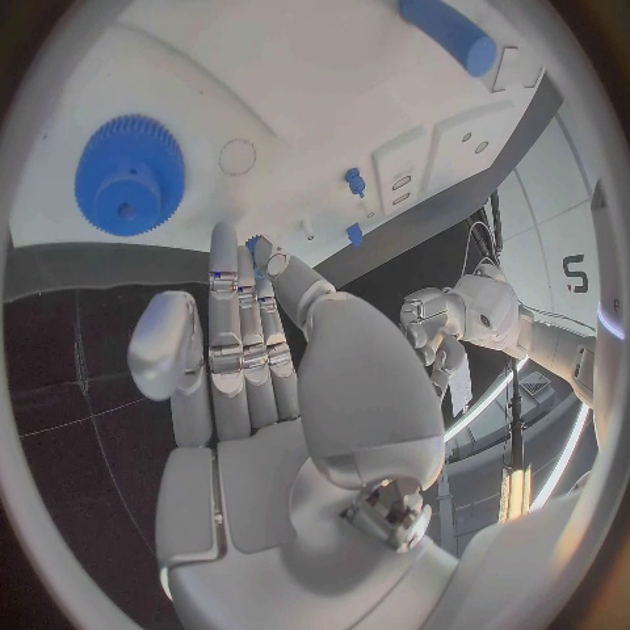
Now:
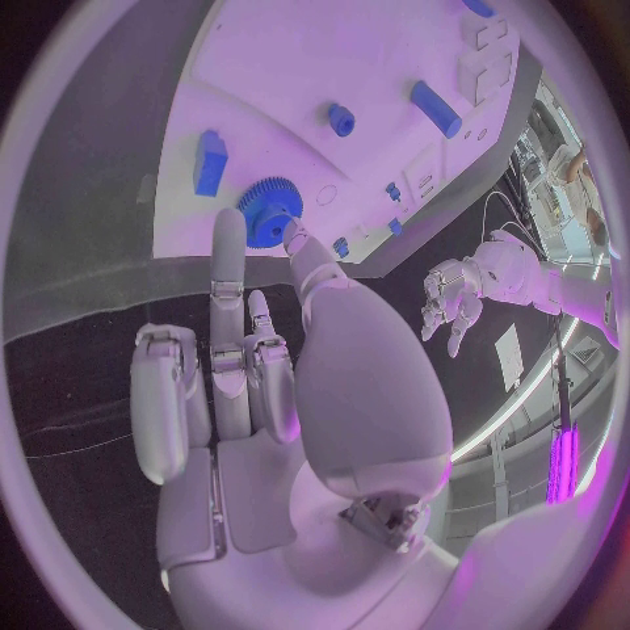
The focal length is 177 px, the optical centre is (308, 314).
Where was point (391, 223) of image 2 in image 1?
[350, 229]
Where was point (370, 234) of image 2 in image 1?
[319, 237]
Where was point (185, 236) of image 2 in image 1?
out of view
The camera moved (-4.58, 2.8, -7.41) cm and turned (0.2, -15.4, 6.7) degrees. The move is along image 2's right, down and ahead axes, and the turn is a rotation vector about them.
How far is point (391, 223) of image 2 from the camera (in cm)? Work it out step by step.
In image 1: (350, 229)
Lens distortion: too large to triangulate
Depth ≈ 29.2 cm
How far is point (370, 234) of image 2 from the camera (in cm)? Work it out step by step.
In image 1: (319, 237)
Lens distortion: too large to triangulate
Depth ≈ 30.3 cm
